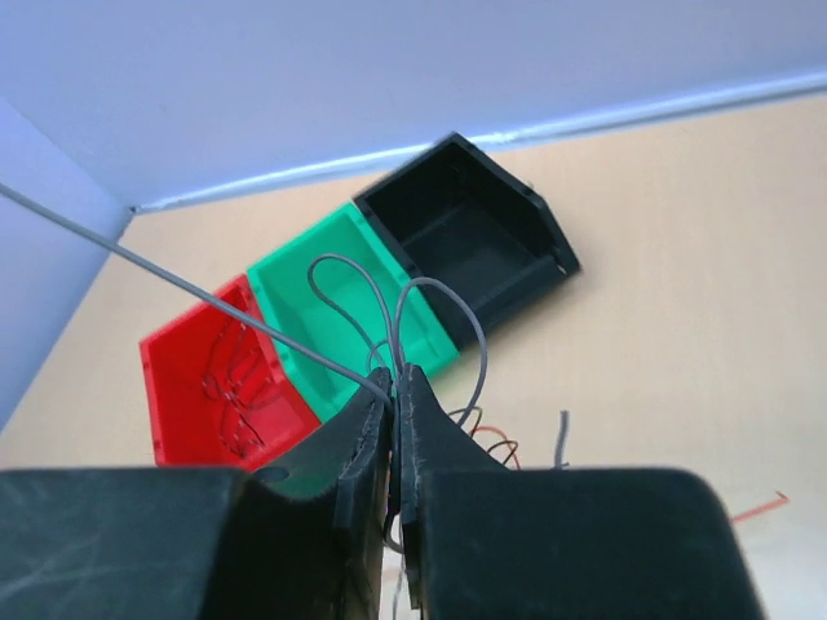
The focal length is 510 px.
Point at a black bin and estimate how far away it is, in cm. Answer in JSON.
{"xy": [455, 218], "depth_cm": 52.5}
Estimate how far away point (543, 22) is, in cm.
48.1
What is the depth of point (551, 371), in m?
0.400
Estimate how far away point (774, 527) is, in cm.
29.6
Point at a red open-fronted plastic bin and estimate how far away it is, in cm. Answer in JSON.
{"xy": [225, 407], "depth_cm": 48.6}
